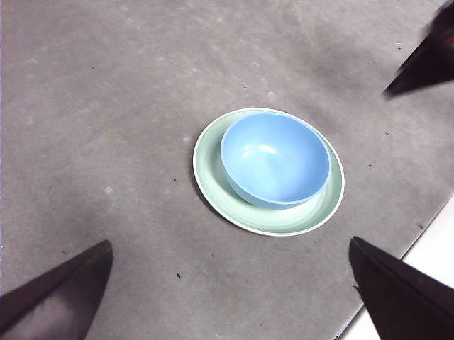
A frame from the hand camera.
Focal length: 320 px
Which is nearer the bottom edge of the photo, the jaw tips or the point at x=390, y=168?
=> the jaw tips
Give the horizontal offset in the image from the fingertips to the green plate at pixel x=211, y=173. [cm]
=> left: 2.8 centimeters
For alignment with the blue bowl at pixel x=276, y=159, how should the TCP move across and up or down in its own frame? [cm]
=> right: 6.1 centimeters / down: 7.4 centimeters
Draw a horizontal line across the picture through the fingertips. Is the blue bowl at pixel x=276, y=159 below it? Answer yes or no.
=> no
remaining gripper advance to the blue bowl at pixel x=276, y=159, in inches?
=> 12.8 inches
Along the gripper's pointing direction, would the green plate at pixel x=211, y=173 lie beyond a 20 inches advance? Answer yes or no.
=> no
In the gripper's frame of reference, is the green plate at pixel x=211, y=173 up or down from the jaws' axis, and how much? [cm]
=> down: 8.0 centimeters
